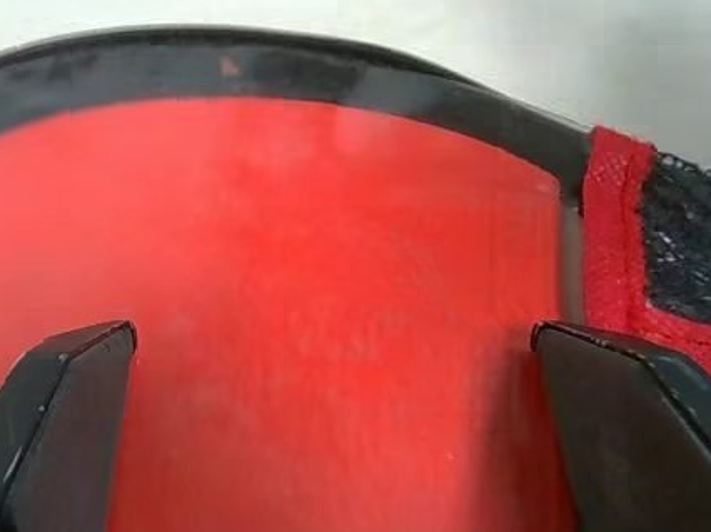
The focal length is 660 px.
Give me the depth of pixel <312, 264>. Roughly is fine. Answer: 121 mm
How far is pixel <4, 412> from me, looking through this camera? Roughly is fine. Answer: 65 mm
Which is farther away in this picture, pixel <194, 512> or pixel <568, 269>? Answer: pixel <568, 269>
